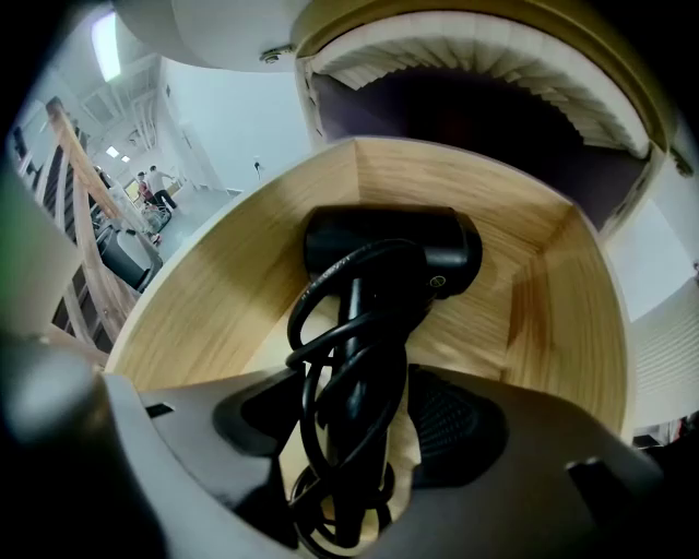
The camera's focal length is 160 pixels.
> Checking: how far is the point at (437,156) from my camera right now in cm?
Approximately 10.5 cm.
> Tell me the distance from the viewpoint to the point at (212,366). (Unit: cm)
Approximately 8.9 cm.
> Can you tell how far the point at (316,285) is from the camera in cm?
Approximately 8.4 cm.
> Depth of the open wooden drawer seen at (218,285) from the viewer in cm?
Approximately 8.2 cm.
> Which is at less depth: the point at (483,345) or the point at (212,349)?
The point at (212,349).
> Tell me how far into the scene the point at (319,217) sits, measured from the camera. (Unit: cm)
Approximately 11.6 cm.
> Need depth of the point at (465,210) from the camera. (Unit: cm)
Approximately 12.5 cm.
